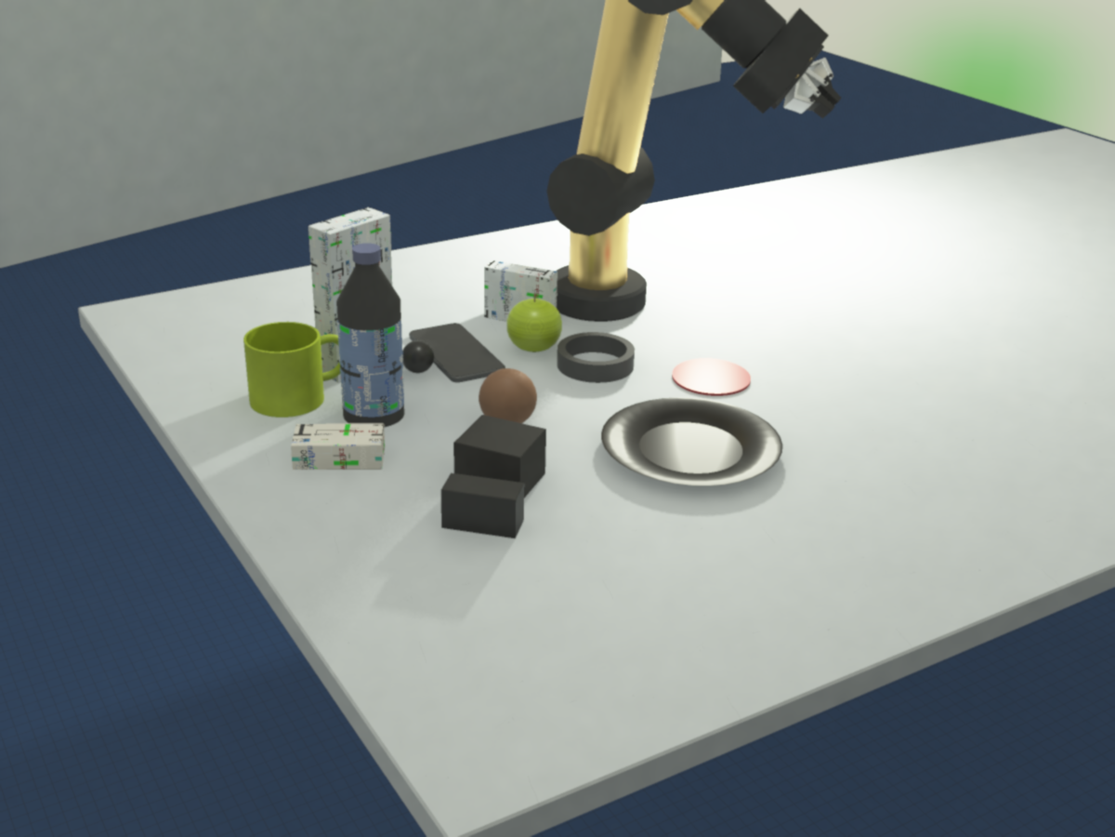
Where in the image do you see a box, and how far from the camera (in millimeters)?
[515,286], 1732 millimeters

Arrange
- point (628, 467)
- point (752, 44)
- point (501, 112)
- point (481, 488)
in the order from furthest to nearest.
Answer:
1. point (501, 112)
2. point (752, 44)
3. point (628, 467)
4. point (481, 488)

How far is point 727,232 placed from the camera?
6.822 ft

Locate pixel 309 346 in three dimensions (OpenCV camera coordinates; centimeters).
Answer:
(-27.7, -8.0, 148.9)

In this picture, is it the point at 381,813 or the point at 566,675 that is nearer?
the point at 566,675

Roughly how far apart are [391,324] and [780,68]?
52.8 cm

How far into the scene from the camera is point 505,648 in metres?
1.150

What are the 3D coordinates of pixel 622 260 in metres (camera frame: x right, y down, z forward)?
(0.086, -0.209, 1.769)

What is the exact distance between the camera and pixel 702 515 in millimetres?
1348

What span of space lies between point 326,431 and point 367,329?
4.66 inches

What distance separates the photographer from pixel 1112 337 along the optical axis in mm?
1763

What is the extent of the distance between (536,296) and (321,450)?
439 mm

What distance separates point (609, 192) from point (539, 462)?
17.66 inches

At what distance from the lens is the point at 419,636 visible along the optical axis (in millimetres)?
1162

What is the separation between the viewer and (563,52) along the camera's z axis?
5890 millimetres

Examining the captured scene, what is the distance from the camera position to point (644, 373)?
5.357ft

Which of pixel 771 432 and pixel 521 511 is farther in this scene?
pixel 771 432

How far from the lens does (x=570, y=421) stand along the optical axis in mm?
1518

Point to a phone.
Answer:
[458,352]
